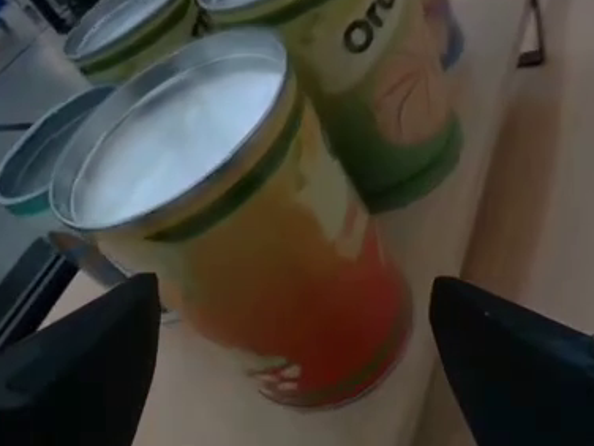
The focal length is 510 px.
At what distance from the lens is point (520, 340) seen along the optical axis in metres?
0.080

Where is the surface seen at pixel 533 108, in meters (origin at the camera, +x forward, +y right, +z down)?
(0.270, 0.121, -0.059)

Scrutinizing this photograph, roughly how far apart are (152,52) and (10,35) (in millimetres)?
5326

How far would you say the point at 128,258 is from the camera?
117 mm

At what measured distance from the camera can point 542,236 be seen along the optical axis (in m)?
0.220

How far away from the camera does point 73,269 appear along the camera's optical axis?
1.087ft

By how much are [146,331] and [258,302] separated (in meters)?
0.039

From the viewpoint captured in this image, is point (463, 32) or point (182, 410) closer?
point (182, 410)

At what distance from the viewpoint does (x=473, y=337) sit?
9.3cm

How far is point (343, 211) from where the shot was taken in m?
0.133

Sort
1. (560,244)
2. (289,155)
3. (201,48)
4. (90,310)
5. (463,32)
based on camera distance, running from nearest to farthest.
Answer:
(90,310) → (289,155) → (201,48) → (560,244) → (463,32)

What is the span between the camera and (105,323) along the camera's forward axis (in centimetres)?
7.8

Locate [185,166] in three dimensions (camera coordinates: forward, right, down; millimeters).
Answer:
(107, -24, -12)

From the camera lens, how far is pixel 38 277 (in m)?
0.336

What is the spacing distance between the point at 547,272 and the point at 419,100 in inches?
3.43

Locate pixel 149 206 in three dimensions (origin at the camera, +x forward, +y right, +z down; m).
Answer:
(0.104, -0.031, -0.003)

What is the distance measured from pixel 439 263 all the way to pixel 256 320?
78 millimetres

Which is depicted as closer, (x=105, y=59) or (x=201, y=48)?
(x=201, y=48)

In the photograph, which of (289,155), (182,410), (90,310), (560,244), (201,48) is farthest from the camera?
(560,244)

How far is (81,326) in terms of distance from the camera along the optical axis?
7.6cm

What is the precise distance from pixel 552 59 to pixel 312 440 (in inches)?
9.66

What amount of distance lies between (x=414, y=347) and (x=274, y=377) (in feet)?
0.150
